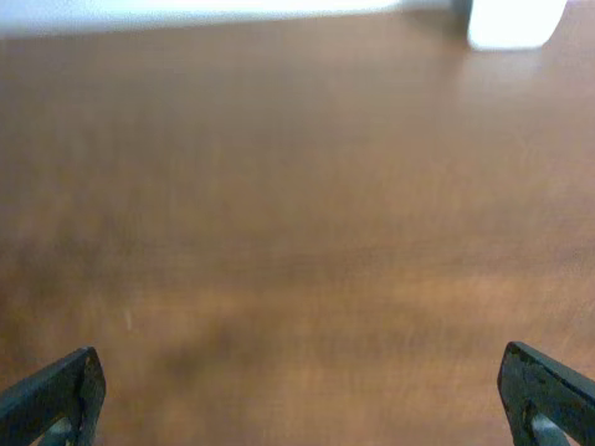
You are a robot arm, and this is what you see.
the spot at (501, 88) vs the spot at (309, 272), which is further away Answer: The spot at (501, 88).
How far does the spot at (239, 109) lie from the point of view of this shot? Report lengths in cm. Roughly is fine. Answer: 38 cm.
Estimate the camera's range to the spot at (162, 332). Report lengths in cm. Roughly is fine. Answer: 22 cm.
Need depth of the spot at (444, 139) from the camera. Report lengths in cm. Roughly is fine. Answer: 33 cm.
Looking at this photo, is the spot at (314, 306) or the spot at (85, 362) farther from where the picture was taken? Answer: The spot at (314, 306).
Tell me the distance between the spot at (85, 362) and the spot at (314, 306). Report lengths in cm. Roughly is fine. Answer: 15 cm.
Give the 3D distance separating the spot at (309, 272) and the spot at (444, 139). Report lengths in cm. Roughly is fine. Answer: 17 cm.
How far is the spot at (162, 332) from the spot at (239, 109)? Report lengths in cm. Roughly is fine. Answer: 23 cm.
